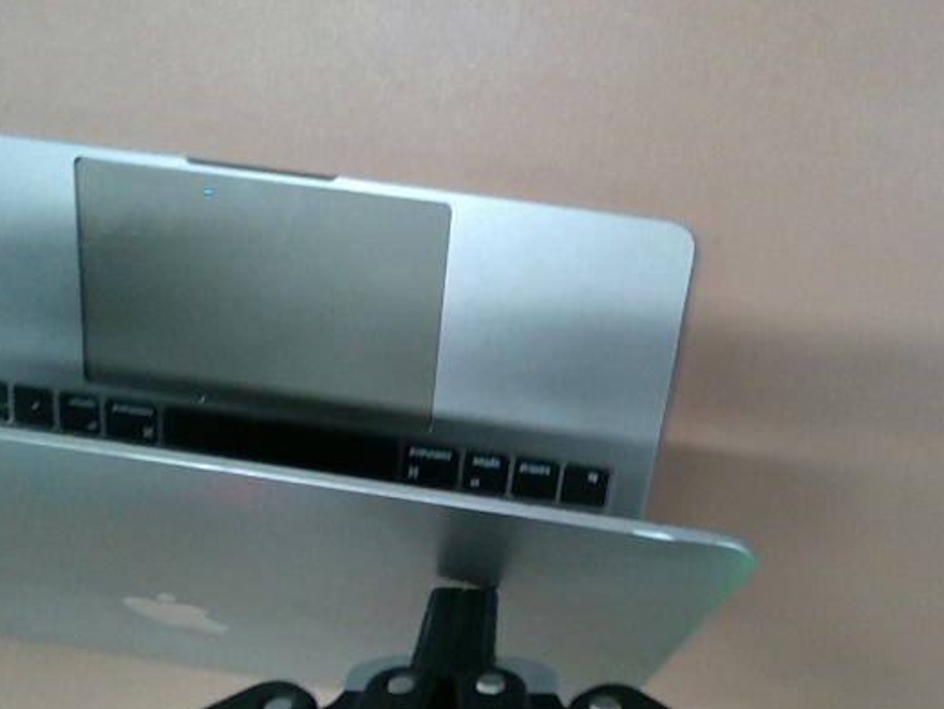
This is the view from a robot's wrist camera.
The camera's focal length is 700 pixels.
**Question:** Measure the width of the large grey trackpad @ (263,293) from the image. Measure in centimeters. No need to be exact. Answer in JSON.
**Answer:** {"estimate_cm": 8}

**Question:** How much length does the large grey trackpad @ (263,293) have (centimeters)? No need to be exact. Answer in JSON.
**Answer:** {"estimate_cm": 14}

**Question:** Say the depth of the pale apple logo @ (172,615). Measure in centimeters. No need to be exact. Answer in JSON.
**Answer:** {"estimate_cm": 21}

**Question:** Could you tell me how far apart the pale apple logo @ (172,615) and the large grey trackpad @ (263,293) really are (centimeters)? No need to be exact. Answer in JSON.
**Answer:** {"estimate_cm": 11}

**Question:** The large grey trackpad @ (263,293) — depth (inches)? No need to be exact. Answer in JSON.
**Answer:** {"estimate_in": 10}

